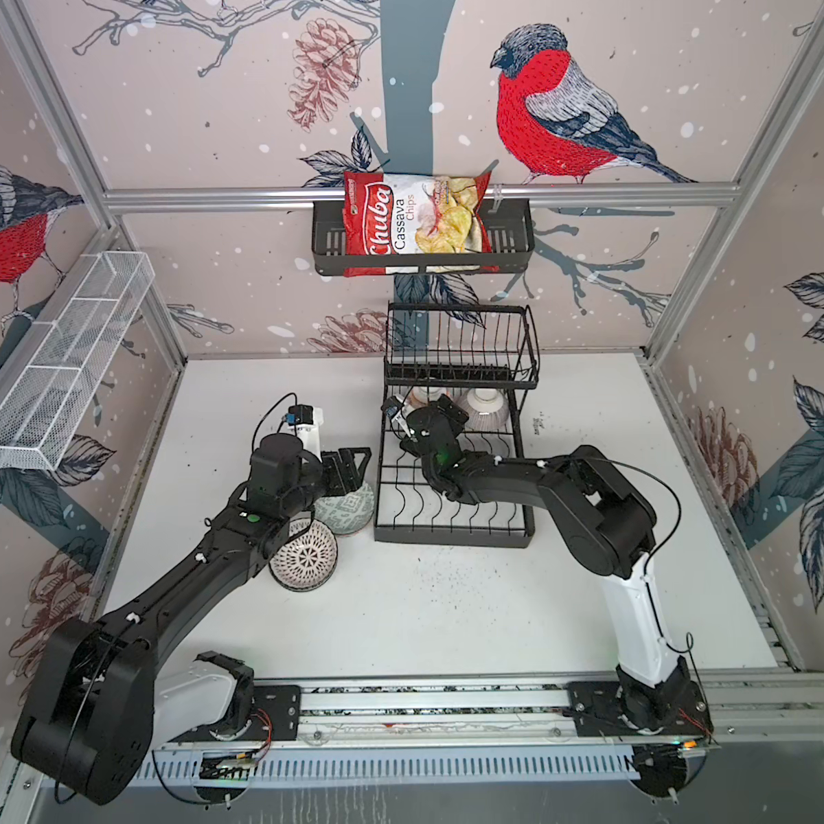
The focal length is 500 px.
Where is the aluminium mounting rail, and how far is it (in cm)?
(815, 709), 76.0 cm
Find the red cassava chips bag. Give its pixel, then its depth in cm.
(382, 212), 88.2 cm
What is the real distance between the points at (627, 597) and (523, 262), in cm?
58.8
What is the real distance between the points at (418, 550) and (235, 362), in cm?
66.0
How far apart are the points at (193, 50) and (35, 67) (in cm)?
23.7
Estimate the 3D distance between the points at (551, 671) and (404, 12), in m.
1.052
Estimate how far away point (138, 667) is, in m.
0.410
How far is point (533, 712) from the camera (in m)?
0.758
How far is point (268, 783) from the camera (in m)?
0.704
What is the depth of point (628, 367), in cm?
121.8
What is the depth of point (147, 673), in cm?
41.5
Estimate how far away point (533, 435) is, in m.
1.080
